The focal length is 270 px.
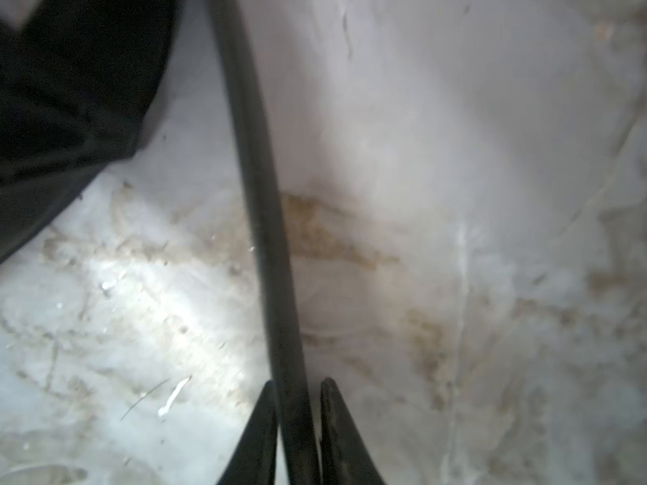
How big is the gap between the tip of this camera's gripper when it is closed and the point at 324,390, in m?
0.012

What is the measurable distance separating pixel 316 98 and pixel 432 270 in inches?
2.60

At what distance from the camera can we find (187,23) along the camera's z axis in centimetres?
8.6

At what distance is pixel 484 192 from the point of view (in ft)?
0.307

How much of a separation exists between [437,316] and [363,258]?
3.1 cm

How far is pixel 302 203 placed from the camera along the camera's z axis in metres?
0.092

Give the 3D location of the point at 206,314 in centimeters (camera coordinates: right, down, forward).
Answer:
(-4.2, 2.4, 9.5)

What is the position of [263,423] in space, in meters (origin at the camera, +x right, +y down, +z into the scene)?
(-0.016, 0.045, 0.072)

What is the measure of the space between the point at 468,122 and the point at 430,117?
0.012m

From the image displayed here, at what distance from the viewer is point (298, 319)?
96 mm

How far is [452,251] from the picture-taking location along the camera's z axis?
0.095 meters

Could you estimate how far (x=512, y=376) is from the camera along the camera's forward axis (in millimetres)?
99

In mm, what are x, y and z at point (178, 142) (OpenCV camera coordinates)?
(-50, -32, 89)

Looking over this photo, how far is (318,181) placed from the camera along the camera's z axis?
0.092 meters

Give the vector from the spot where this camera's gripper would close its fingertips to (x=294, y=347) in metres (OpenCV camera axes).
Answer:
(-0.002, -0.015, 0.001)

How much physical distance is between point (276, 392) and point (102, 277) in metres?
0.074

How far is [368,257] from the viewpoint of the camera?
0.094 metres

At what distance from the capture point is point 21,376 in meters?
0.095

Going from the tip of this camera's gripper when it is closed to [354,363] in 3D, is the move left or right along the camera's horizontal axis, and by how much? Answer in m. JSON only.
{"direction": "right", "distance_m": 0.018}

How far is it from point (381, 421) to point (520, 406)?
47 mm

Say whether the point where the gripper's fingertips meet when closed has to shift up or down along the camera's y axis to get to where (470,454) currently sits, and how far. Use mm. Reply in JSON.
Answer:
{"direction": "down", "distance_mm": 20}
